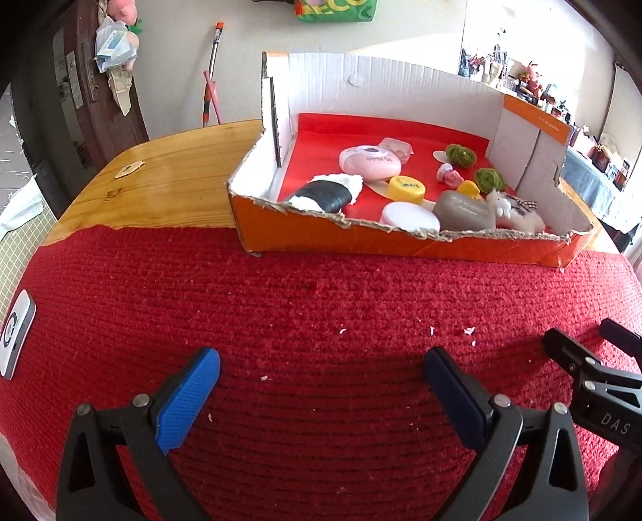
deeper object, the pink round case at (x=369, y=160) vs the black-and-white roll at (x=325, y=194): The pink round case.
more distant: the spot at pixel (x=103, y=320) or the yellow lid at (x=406, y=188): The yellow lid at (x=406, y=188).
estimated 3D distance, the orange cardboard box at (x=401, y=241) to the wooden table at (x=161, y=188): 24 cm.
the white plush at (x=514, y=213) depth: 16 cm.
closest between the white lid at (x=409, y=217) and the spot at pixel (x=437, y=326): The spot at pixel (x=437, y=326).
